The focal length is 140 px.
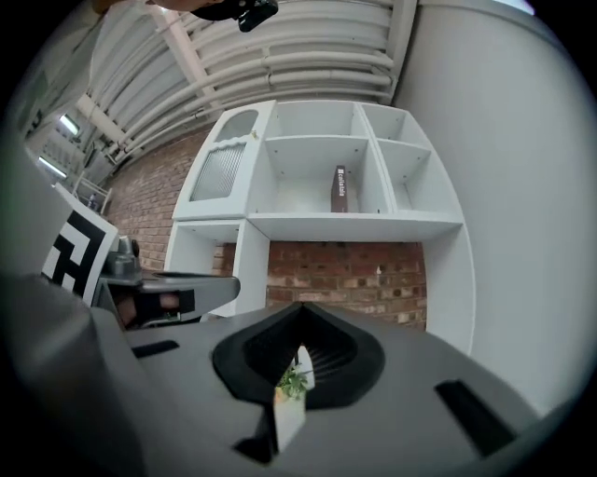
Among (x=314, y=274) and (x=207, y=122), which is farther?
(x=207, y=122)

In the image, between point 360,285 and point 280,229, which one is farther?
point 360,285

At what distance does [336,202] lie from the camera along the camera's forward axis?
1.657ft

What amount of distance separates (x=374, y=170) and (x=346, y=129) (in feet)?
1.433

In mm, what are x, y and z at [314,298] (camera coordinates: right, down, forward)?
(57, 270, 578)

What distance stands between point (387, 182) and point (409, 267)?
18.22 inches

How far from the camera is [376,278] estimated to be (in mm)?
580

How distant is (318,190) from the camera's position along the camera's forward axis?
2.135 ft

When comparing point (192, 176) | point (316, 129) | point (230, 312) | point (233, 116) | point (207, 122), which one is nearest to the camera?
point (230, 312)

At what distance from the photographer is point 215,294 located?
0.116 meters

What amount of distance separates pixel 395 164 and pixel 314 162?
0.357m

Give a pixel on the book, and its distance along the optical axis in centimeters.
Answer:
[340, 190], 45.9 centimeters

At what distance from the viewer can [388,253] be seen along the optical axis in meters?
0.604

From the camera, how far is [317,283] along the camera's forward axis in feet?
1.949

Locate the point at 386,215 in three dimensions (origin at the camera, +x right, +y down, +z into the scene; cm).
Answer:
(22.6, -5.5, 34.0)

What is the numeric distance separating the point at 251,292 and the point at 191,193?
1.290 ft

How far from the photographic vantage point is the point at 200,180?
42.3 centimetres

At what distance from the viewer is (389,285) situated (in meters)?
0.565
